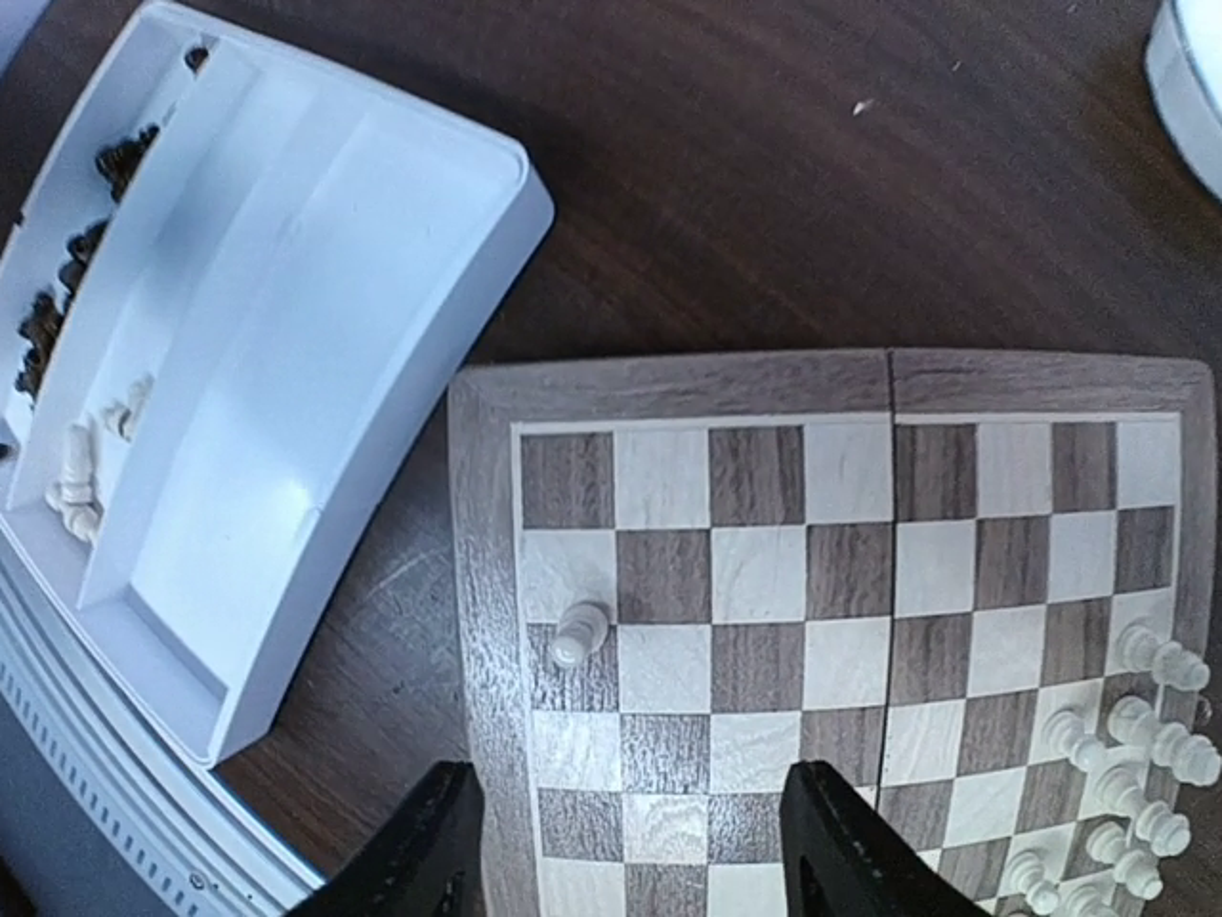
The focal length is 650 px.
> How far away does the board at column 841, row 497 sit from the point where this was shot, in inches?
Around 7.6 in.
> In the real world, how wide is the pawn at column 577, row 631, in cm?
Around 1.5 cm across.
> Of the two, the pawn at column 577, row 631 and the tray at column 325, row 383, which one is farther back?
The tray is the farther one.
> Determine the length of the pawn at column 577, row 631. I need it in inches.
I'd put the pawn at column 577, row 631 at 0.9 in.
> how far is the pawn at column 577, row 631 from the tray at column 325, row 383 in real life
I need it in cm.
Roughly 13.9 cm in a straight line.
